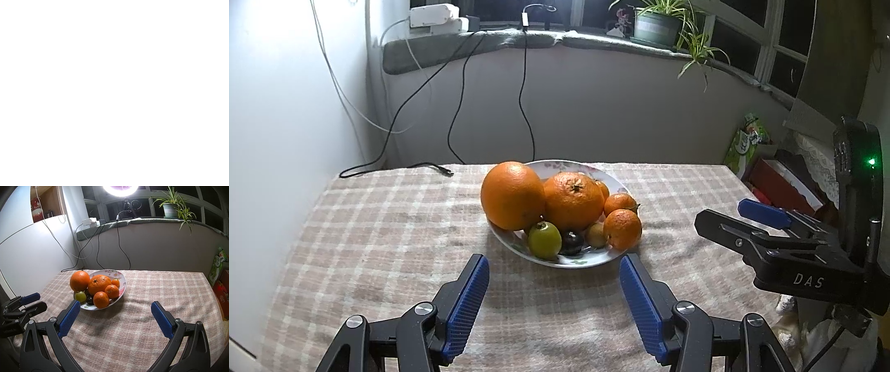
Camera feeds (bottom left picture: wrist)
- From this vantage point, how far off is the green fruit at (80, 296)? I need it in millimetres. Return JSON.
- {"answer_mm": 232}
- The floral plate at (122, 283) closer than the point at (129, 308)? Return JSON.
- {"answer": false}
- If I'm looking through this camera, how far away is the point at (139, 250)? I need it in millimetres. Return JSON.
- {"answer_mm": 570}
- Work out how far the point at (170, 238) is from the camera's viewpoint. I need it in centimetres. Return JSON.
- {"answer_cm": 44.3}
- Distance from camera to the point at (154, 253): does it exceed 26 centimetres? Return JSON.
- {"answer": true}
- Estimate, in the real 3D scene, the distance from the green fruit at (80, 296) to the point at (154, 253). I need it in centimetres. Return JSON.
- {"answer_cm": 52.5}
